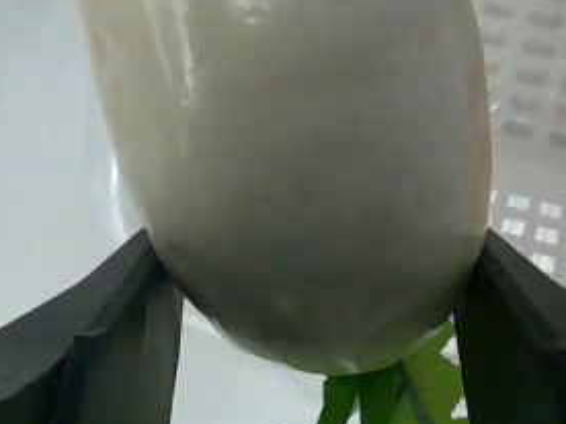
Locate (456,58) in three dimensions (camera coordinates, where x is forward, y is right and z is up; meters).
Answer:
(0.096, 0.021, 0.019)

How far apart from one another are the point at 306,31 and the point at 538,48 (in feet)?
0.603

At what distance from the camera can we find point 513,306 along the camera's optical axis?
9.9 centimetres

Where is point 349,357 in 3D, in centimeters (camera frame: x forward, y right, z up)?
(12.0, 1.0, -2.1)

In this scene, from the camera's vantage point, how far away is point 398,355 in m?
0.122

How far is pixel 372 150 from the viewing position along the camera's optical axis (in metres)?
0.098

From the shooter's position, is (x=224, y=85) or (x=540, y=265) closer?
(x=224, y=85)

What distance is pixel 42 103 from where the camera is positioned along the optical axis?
325mm

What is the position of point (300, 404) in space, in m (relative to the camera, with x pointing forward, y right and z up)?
(0.332, 0.007, -0.077)

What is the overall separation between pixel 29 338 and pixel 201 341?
250mm

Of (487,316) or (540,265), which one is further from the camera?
(540,265)

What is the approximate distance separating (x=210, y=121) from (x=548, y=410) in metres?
0.050

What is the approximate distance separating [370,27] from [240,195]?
0.027m

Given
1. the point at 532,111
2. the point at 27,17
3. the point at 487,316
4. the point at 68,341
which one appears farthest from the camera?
the point at 27,17

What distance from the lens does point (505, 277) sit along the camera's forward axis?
0.110 m

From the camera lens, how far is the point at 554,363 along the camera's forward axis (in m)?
0.082

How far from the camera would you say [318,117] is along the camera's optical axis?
0.096 meters

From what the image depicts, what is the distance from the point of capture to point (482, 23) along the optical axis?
0.837 feet

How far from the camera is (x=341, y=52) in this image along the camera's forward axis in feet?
0.300

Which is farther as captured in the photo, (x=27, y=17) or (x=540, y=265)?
(x=27, y=17)

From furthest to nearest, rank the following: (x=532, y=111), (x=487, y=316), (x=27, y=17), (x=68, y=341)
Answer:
(x=27, y=17) → (x=532, y=111) → (x=487, y=316) → (x=68, y=341)

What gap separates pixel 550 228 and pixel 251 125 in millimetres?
198
